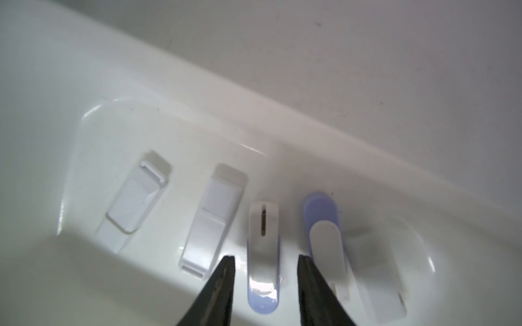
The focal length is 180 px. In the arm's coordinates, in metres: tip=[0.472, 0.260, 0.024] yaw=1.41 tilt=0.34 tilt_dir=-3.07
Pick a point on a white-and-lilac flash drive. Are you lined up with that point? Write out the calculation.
White-and-lilac flash drive: pixel (263, 254)
Going straight down, the gripper lands at: (262, 259)
Offset right in the picture ≈ 0.001 m
Offset up in the picture ≈ 0.003 m
Picture right, in the arm's axes = (cos(yaw), sin(yaw)) = (cos(1.41), sin(1.41)) = (0.160, 0.987)
Picture up, in the arm's axes = (-sin(yaw), cos(yaw)) = (-0.987, 0.160)
Move = offset right * picture right + offset up * picture up = 0.001 * (0.160, 0.987) + 0.003 * (-0.987, 0.160) = (-0.003, 0.001) m
New position = tip + move = (0.472, 0.260) + (-0.003, 0.001) = (0.469, 0.261) m
Distance to move = sqrt((-0.003)^2 + 0.001^2) = 0.003 m
Lined up (within 0.02 m)? 0.003 < 0.02, so yes
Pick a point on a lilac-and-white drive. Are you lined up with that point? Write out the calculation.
Lilac-and-white drive: pixel (325, 234)
Going straight down, the gripper lands at: (262, 259)
Offset right in the picture ≈ 0.033 m
Offset up in the picture ≈ 0.016 m
Picture right, in the arm's axes = (cos(yaw), sin(yaw)) = (cos(1.41), sin(1.41)) = (0.160, 0.987)
Picture up, in the arm's axes = (-sin(yaw), cos(yaw)) = (-0.987, 0.160)
Move = offset right * picture right + offset up * picture up = 0.033 * (0.160, 0.987) + 0.016 * (-0.987, 0.160) = (-0.011, 0.035) m
New position = tip + move = (0.472, 0.260) + (-0.011, 0.035) = (0.461, 0.295) m
Distance to move = sqrt((-0.011)^2 + 0.035^2) = 0.037 m
Lined up (within 0.02 m)? 0.037 >= 0.02, so no
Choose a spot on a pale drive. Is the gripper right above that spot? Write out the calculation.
Pale drive: pixel (211, 223)
Going straight down, the gripper lands at: (262, 259)
Offset right in the picture ≈ -0.030 m
Offset up in the picture ≈ 0.015 m
Picture right, in the arm's axes = (cos(yaw), sin(yaw)) = (cos(1.41), sin(1.41)) = (0.160, 0.987)
Picture up, in the arm's axes = (-sin(yaw), cos(yaw)) = (-0.987, 0.160)
Move = offset right * picture right + offset up * picture up = -0.030 * (0.160, 0.987) + 0.015 * (-0.987, 0.160) = (-0.020, -0.027) m
New position = tip + move = (0.472, 0.260) + (-0.020, -0.027) = (0.452, 0.233) m
Distance to move = sqrt((-0.020)^2 + (-0.027)^2) = 0.034 m
Lined up (within 0.02 m)? 0.034 >= 0.02, so no
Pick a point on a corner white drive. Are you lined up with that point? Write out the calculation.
Corner white drive: pixel (132, 206)
Going straight down, the gripper lands at: (262, 259)
Offset right in the picture ≈ -0.078 m
Offset up in the picture ≈ 0.024 m
Picture right, in the arm's axes = (cos(yaw), sin(yaw)) = (cos(1.41), sin(1.41)) = (0.160, 0.987)
Picture up, in the arm's axes = (-sin(yaw), cos(yaw)) = (-0.987, 0.160)
Move = offset right * picture right + offset up * picture up = -0.078 * (0.160, 0.987) + 0.024 * (-0.987, 0.160) = (-0.036, -0.073) m
New position = tip + move = (0.472, 0.260) + (-0.036, -0.073) = (0.436, 0.187) m
Distance to move = sqrt((-0.036)^2 + (-0.073)^2) = 0.081 m
Lined up (within 0.02 m)? 0.081 >= 0.02, so no
